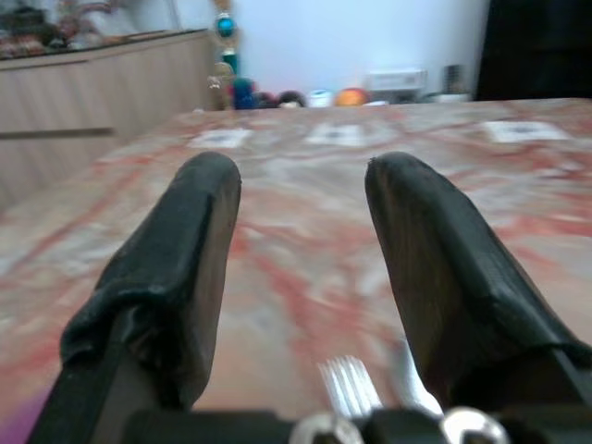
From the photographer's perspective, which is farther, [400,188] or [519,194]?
[519,194]

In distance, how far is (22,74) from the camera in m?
0.885

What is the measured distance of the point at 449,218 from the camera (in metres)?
0.066

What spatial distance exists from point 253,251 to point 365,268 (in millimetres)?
111

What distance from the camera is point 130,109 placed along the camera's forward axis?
94.5 cm

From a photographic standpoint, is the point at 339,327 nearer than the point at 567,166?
Yes

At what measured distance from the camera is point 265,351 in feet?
0.860

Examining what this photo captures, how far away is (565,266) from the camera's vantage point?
0.309 meters

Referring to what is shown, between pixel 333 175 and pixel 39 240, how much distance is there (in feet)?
1.220

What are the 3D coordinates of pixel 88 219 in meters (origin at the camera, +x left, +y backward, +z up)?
(0.260, -0.471, -0.002)

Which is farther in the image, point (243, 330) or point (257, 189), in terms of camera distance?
point (257, 189)

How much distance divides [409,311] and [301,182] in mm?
431

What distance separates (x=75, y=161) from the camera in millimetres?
990

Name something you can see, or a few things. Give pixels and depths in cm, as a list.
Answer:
- fork tines (347, 384): 23.3 cm

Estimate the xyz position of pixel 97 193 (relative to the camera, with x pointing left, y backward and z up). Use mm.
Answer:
(286, -543, 36)

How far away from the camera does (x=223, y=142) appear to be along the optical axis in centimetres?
70.9

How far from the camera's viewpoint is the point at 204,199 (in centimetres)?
7.1

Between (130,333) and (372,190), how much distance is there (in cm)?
6.6
